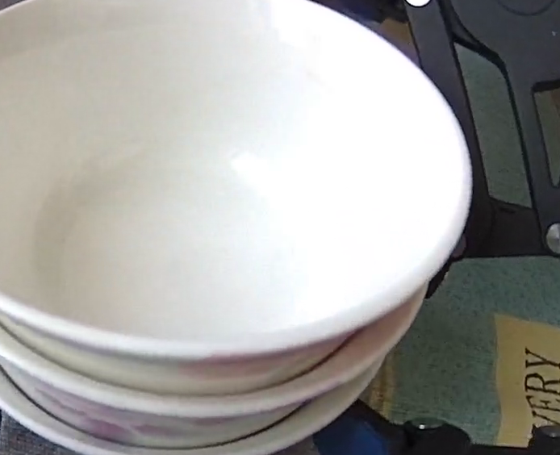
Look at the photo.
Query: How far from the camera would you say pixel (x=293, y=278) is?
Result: About 13.9 centimeters.
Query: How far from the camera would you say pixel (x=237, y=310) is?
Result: About 13.2 centimeters.
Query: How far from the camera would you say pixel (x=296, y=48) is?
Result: About 14.3 centimeters.
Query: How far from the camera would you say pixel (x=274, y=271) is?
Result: About 14.1 centimeters.
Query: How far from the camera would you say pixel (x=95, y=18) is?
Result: About 13.8 centimeters.
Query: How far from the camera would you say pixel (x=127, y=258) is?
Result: About 13.8 centimeters.
